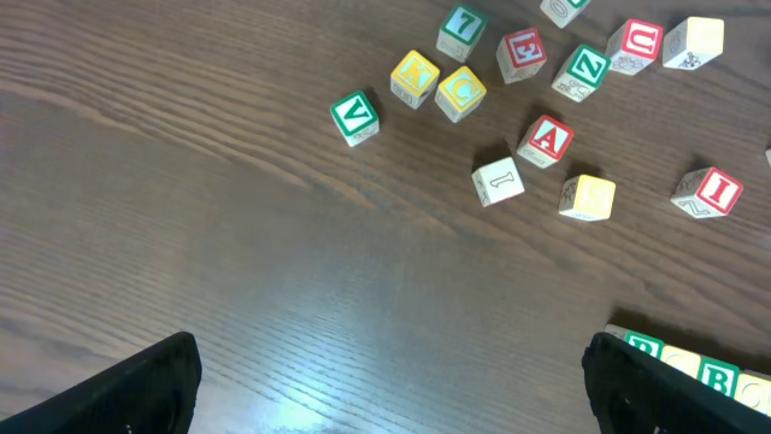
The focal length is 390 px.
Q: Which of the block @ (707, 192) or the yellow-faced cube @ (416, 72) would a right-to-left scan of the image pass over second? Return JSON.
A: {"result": "the yellow-faced cube"}
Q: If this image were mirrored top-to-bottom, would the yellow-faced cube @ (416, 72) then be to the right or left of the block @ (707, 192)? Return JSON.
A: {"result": "left"}
